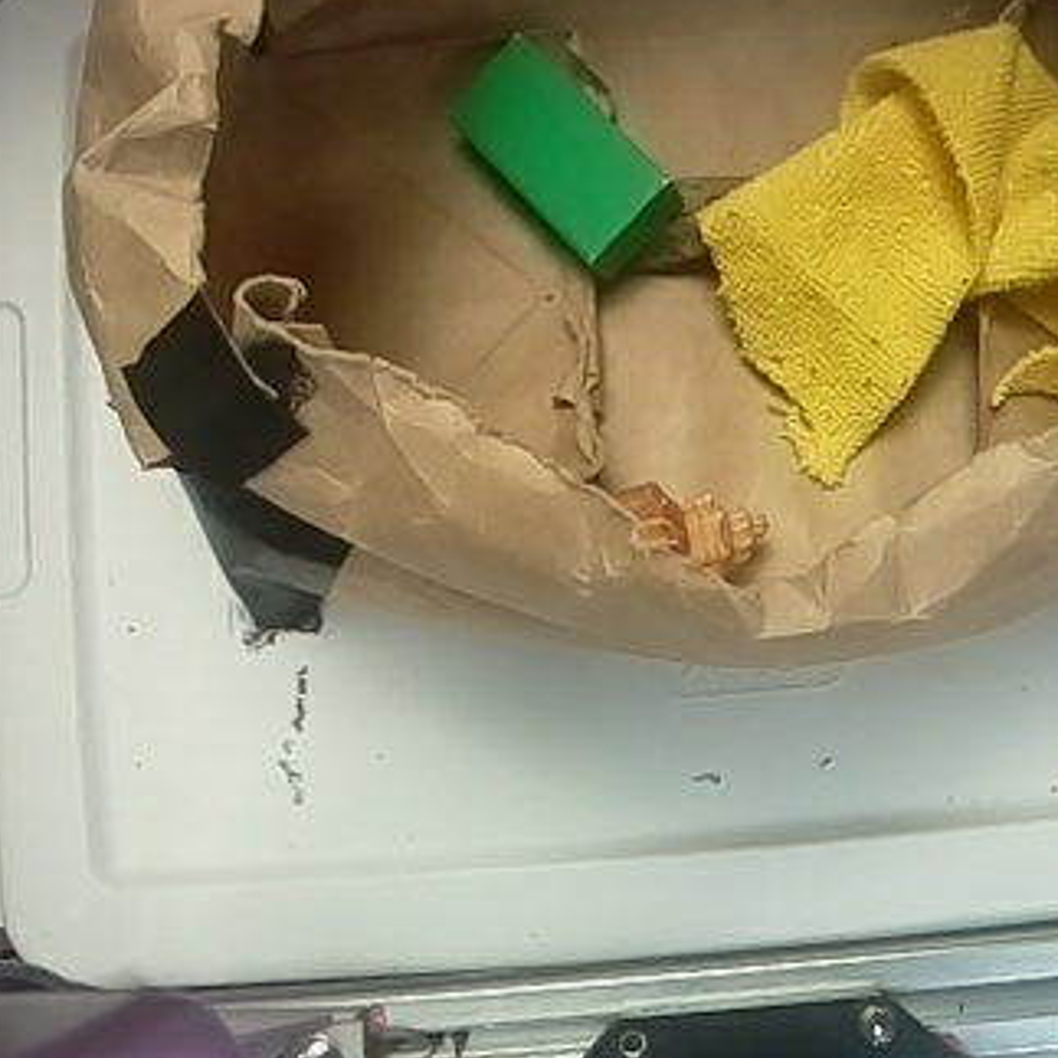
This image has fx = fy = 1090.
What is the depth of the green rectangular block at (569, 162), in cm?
29.6
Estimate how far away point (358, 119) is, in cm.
29.8
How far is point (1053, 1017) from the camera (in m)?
0.28
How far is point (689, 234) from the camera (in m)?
0.28
